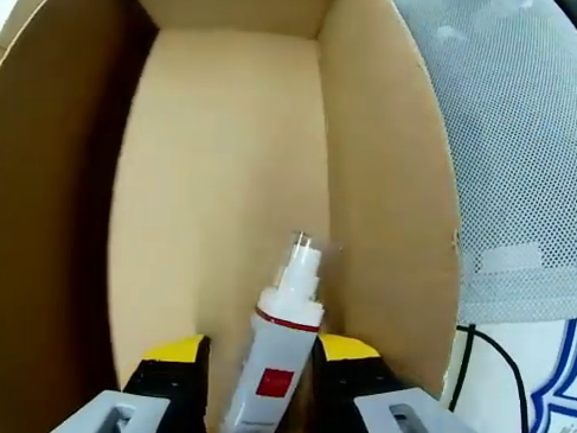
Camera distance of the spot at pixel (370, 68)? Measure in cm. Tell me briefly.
Somewhere near 9.8 cm.
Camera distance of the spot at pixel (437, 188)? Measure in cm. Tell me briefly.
Somewhere near 6.5 cm.
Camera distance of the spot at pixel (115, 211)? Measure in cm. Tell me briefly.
Somewhere near 11.5 cm.
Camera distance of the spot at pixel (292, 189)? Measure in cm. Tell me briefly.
Somewhere near 14.4 cm.
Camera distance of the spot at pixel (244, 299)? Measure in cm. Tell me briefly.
Somewhere near 12.7 cm.
